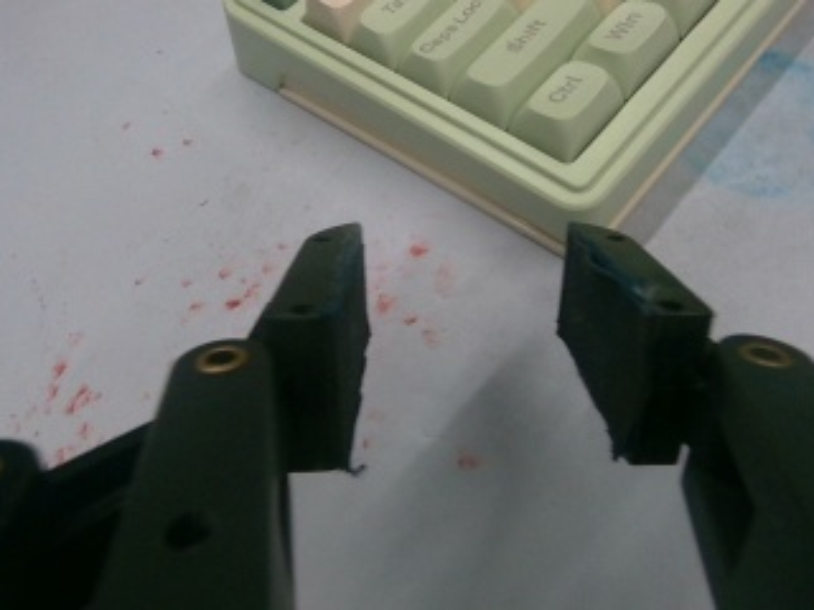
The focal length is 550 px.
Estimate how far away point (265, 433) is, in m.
0.063
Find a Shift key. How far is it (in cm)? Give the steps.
Position in the image: (512, 69)
Opposite edges: (505, 34), (548, 73)
Size in pixels = sqrt((548 - 505)^2 + (73 - 34)^2) = 58 px
Physical size ≈ 1.5 cm
Depth = focal length * physical size / size in pixels = 550 * 1.5 / 58 = 14.2 cm
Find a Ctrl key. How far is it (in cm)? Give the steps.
Position in the image: (576, 102)
Opposite edges: (536, 146), (602, 72)
Size in pixels = sqrt((602 - 536)^2 + (146 - 72)^2) = 99 px
Physical size ≈ 2.2 cm
Depth = focal length * physical size / size in pixels = 550 * 2.2 / 99 = 12.2 cm
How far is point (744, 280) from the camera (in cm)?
12.7
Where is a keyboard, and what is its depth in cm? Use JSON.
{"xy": [538, 100], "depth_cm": 12.7}
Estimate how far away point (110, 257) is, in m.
0.175
